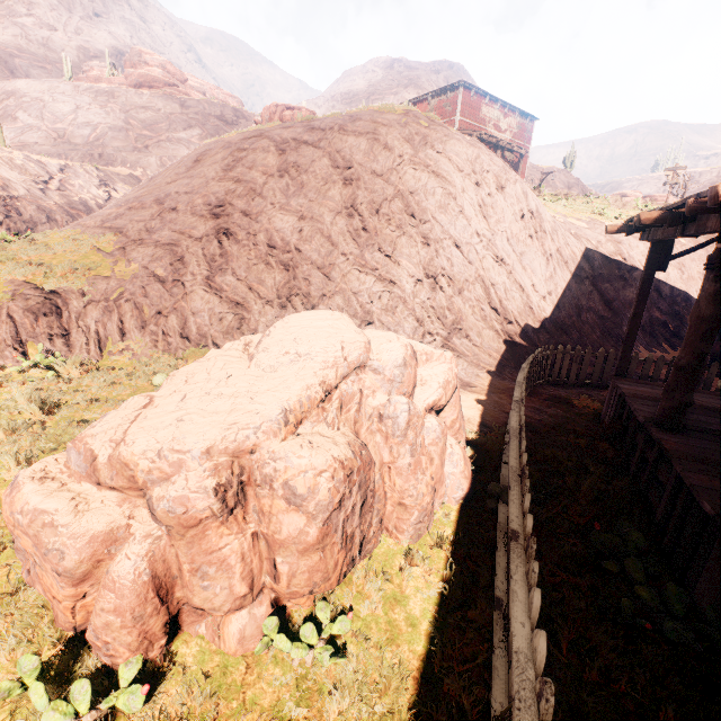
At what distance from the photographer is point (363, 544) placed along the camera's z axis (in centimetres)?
326

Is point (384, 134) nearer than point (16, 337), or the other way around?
point (16, 337)

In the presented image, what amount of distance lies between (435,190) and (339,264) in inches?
166

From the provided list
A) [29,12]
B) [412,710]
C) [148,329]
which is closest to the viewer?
[412,710]

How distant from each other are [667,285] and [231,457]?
16943 millimetres

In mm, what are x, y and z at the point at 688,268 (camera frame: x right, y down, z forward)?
(12839, -3590, 14094)

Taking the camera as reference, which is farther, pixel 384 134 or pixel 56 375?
pixel 384 134

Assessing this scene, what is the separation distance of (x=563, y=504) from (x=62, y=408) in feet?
25.7

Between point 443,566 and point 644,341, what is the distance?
12674mm

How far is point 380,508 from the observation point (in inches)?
143

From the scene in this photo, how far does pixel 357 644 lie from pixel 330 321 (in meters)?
3.25

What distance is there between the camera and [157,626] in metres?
2.50

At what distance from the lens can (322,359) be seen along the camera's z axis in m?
3.71

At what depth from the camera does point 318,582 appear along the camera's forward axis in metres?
2.66

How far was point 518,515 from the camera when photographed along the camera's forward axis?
10.2ft

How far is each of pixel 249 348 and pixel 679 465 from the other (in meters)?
4.95

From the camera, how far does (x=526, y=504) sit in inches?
122

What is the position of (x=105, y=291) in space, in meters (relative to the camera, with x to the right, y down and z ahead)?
(-6.55, -1.78, 9.25)

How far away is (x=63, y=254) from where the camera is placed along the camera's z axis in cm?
1077

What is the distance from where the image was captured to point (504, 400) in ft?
25.7

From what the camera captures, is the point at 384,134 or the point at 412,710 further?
the point at 384,134

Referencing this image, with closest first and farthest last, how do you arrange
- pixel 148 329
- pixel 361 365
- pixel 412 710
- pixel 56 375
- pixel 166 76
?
pixel 412 710 < pixel 361 365 < pixel 56 375 < pixel 148 329 < pixel 166 76

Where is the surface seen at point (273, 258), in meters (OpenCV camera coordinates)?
(-2.57, -3.00, 10.62)
